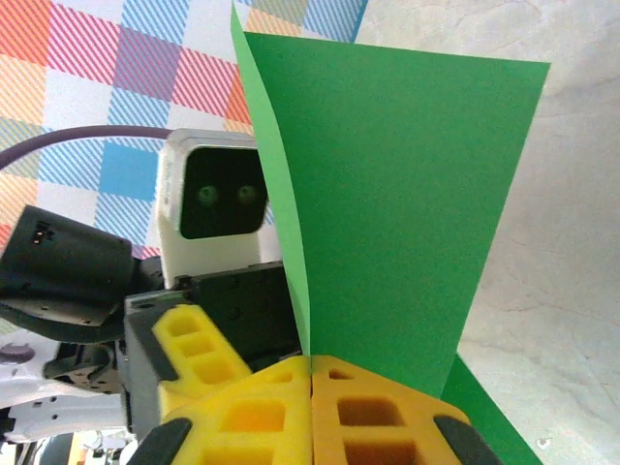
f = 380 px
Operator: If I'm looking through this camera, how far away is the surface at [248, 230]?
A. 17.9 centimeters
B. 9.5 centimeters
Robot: A. 17.9 centimeters
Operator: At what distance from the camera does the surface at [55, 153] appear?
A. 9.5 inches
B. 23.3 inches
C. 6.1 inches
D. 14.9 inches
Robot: B. 23.3 inches
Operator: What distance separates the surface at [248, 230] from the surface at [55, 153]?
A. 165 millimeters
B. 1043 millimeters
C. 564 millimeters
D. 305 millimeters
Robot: C. 564 millimeters
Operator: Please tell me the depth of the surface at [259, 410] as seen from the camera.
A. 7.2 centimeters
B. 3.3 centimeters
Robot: A. 7.2 centimeters
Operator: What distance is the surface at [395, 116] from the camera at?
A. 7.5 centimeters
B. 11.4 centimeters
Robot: B. 11.4 centimeters
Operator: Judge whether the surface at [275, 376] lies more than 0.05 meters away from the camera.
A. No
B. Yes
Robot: B. Yes
